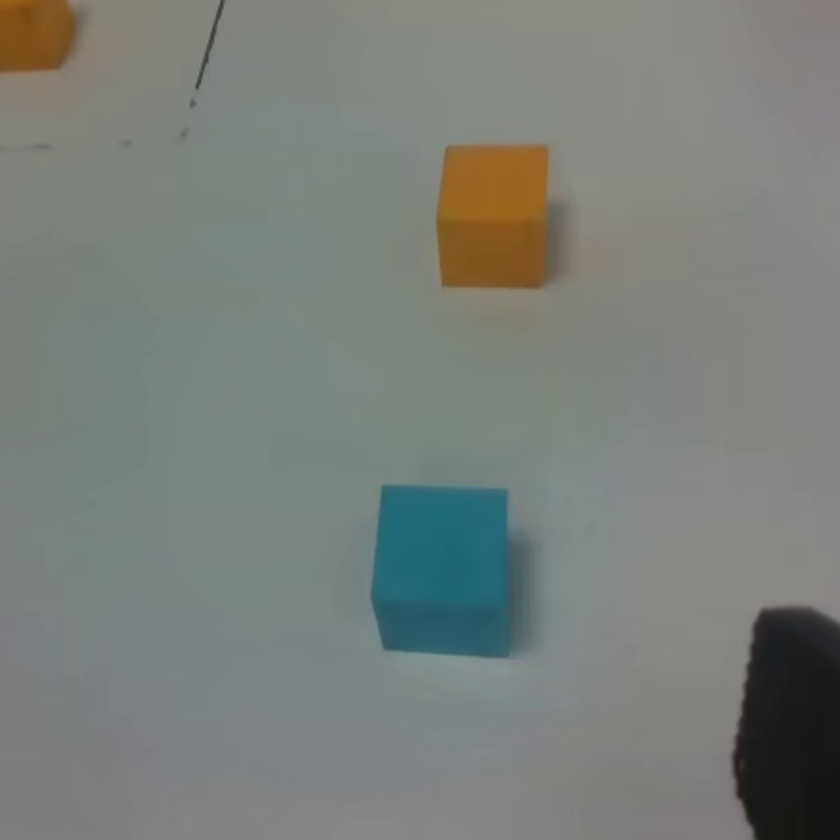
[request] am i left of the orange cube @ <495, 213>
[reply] yes
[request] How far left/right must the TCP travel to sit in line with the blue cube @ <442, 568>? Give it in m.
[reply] right by 0.05 meters
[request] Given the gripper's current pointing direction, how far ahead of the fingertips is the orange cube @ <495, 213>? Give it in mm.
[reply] 328 millimeters
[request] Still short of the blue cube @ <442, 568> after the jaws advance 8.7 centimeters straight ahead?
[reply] yes
